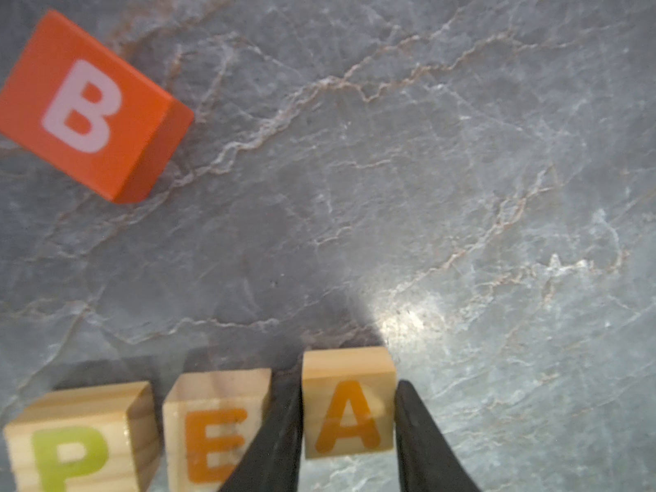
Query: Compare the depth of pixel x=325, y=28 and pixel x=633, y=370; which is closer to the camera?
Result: Pixel x=325, y=28
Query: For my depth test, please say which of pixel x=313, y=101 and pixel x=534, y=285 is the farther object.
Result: Pixel x=534, y=285
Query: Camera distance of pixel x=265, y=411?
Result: Approx. 8.8 cm
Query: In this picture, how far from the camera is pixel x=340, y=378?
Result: Approx. 8.5 cm
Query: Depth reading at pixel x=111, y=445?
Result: Approx. 8.0 cm
